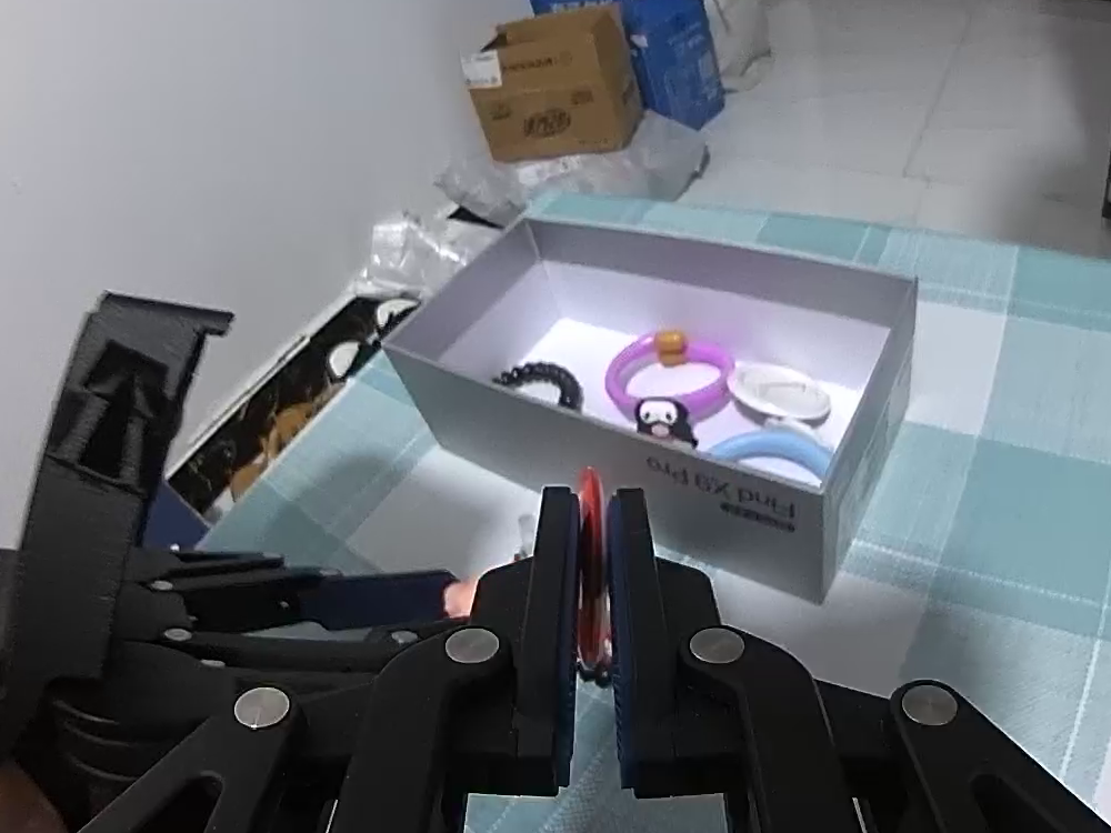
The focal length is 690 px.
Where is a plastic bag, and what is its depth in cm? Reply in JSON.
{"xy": [666, 152], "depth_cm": 119.7}
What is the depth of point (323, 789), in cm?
6.1
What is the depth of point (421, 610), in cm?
21.4
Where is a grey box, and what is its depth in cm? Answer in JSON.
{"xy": [549, 278], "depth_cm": 33.3}
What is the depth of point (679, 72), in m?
1.31
